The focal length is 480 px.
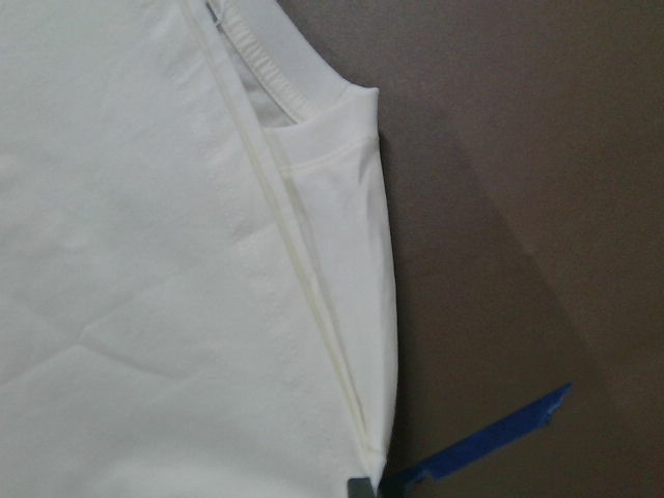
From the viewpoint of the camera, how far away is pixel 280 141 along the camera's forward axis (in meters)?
0.219

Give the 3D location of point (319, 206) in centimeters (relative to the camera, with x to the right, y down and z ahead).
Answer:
(-0.6, -1.8, 21.3)

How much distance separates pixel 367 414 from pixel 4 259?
19.2 cm

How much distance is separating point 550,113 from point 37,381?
0.870ft

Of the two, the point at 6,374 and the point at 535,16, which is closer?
the point at 535,16

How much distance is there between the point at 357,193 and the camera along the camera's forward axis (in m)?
0.210

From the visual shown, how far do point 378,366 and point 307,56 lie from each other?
142 millimetres

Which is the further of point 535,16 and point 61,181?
point 61,181

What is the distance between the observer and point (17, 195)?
0.238m

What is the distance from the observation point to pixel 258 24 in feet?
0.744

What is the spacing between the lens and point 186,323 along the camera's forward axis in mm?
221

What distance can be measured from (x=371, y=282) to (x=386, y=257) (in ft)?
0.042

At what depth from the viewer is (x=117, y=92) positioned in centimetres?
23.2

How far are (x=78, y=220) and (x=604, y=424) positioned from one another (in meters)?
0.252

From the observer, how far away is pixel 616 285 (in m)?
0.199

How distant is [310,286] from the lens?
0.206 m

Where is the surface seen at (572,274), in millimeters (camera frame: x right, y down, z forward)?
(100, 11, 201)

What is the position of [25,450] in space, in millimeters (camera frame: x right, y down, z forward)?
(-146, 97, 227)

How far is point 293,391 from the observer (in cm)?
20.5

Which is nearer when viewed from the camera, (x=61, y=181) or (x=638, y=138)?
(x=638, y=138)

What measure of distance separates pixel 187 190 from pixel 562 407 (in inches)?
7.47
